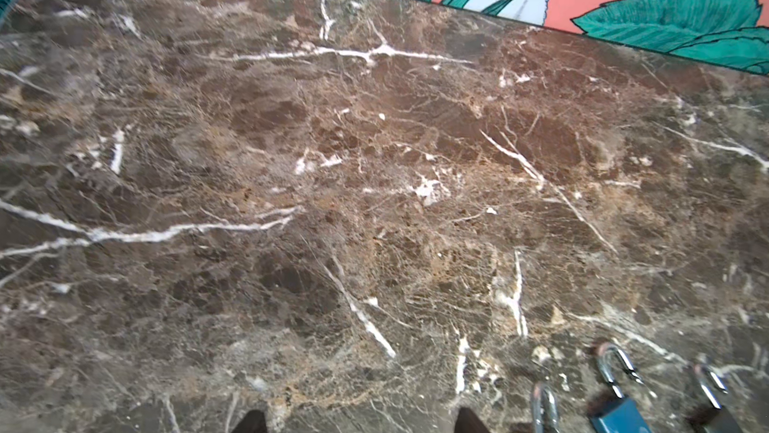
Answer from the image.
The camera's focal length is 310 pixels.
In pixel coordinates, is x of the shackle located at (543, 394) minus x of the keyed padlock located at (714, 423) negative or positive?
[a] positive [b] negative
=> [b]
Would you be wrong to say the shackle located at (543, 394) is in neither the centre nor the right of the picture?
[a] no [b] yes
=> [b]
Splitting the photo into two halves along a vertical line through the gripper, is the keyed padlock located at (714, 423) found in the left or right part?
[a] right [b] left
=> [a]
